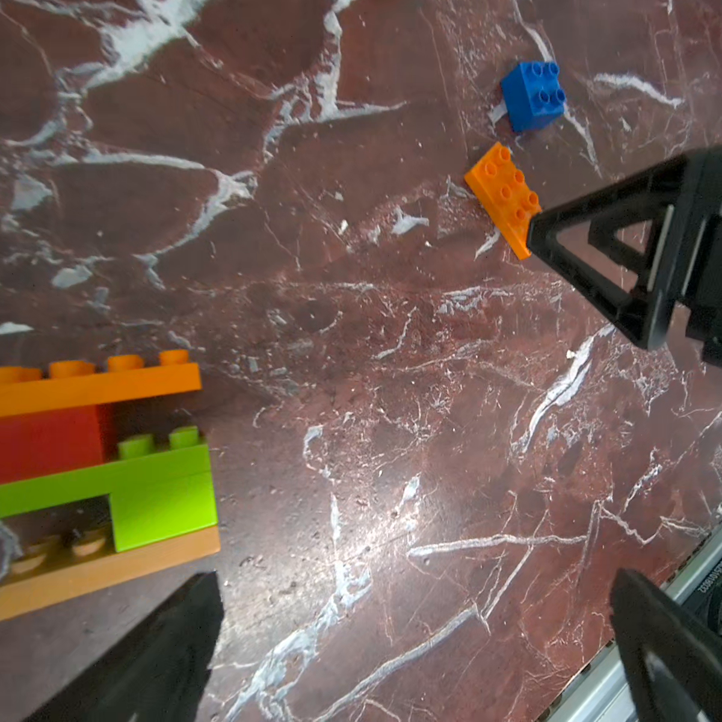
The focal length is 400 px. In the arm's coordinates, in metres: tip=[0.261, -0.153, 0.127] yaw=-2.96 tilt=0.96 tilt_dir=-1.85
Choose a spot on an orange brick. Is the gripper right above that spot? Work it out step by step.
Orange brick: at (494, 178)
Going straight down, the gripper lands at: (281, 557)
Offset right in the image ≈ 0.102 m
Offset up in the image ≈ 0.213 m
Image right, in the arm's axes = (cos(yaw), sin(yaw)) = (cos(-2.96), sin(-2.96)) = (-0.984, -0.181)
Image up, in the arm's axes = (-sin(yaw), cos(yaw)) = (0.181, -0.984)
Move = offset right × image right + offset up × image up = 0.102 × (-0.984, -0.181) + 0.213 × (0.181, -0.984) = (-0.062, -0.228) m
New position = tip + move = (0.261, -0.153) + (-0.062, -0.228) = (0.199, -0.381) m
Distance to move = √((-0.062)² + (-0.228)²) = 0.236 m
Lined up (within 0.02 m)? 0.236 ≥ 0.02, so no
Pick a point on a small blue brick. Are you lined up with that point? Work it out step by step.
Small blue brick: at (533, 96)
Going straight down, the gripper lands at: (281, 557)
Offset right in the image ≈ 0.119 m
Offset up in the image ≈ 0.265 m
Image right, in the arm's axes = (cos(yaw), sin(yaw)) = (cos(-2.96), sin(-2.96)) = (-0.984, -0.181)
Image up, in the arm's axes = (-sin(yaw), cos(yaw)) = (0.181, -0.984)
Move = offset right × image right + offset up × image up = 0.119 × (-0.984, -0.181) + 0.265 × (0.181, -0.984) = (-0.069, -0.282) m
New position = tip + move = (0.261, -0.153) + (-0.069, -0.282) = (0.192, -0.435) m
Distance to move = √((-0.069)² + (-0.282)²) = 0.290 m
Lined up (within 0.02 m)? 0.290 ≥ 0.02, so no
